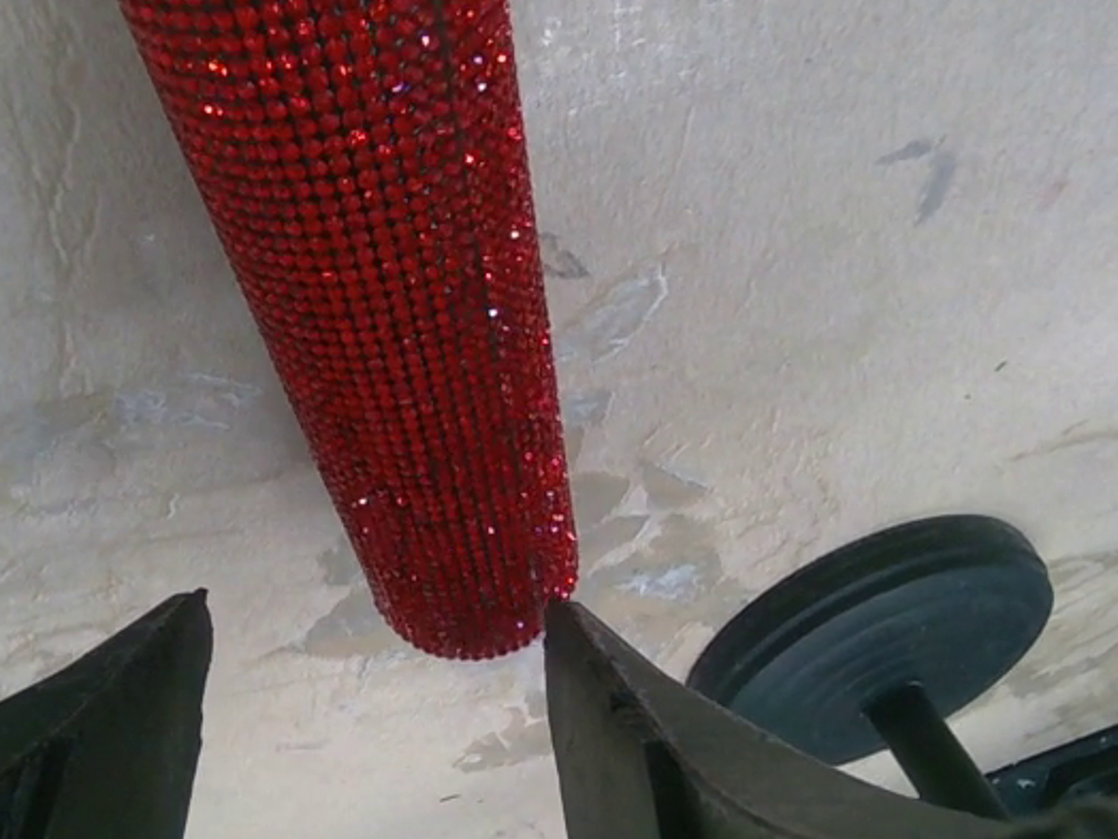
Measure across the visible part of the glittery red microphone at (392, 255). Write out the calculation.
Physical span: about 3.7 cm
Endpoints: (254, 313), (530, 198)
Span in the image = sqrt((530 - 254)^2 + (313 - 198)^2) = 299 px
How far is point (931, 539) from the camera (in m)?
0.235
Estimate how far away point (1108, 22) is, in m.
0.147
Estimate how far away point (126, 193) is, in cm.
12.7
